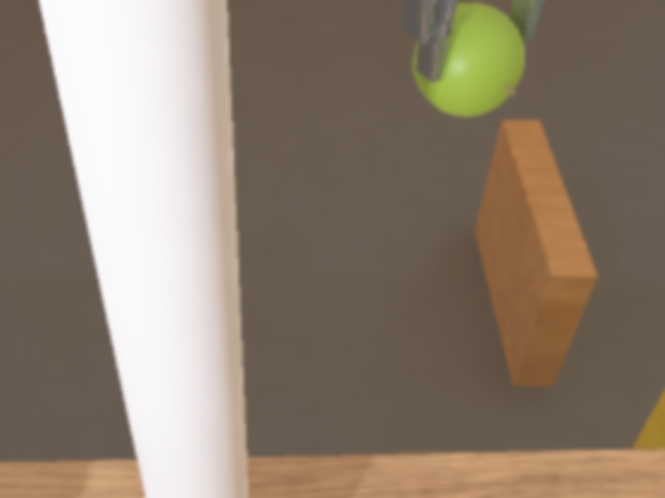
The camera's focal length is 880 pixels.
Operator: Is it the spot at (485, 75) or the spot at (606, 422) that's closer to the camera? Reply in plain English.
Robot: Looks like the spot at (485, 75).
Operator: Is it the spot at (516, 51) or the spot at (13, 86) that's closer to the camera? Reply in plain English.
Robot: Looks like the spot at (516, 51).
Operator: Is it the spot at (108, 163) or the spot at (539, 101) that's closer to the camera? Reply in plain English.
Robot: Looks like the spot at (108, 163).
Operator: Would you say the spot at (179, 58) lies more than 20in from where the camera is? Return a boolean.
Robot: false
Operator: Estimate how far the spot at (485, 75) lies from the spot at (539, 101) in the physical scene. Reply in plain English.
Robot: That's roughly 91.3in.
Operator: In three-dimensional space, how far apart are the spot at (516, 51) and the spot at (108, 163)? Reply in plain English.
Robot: About 13.6in.
